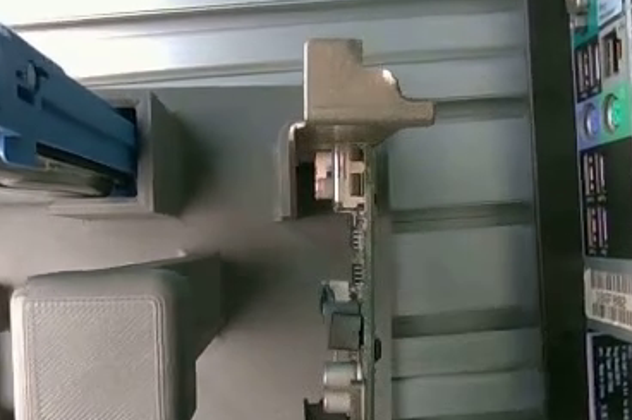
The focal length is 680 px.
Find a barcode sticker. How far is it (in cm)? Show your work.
Pixel: (608, 292)
Edges: (612, 273), (612, 324)
Apparent size = 324 - 273 = 51 px
Real size ≈ 1.7 cm
Depth = focal length * real size / apparent size = 680 * 1.7 / 51 = 22.7 cm
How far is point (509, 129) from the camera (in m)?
0.251
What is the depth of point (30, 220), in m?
0.249
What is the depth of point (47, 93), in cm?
13.5
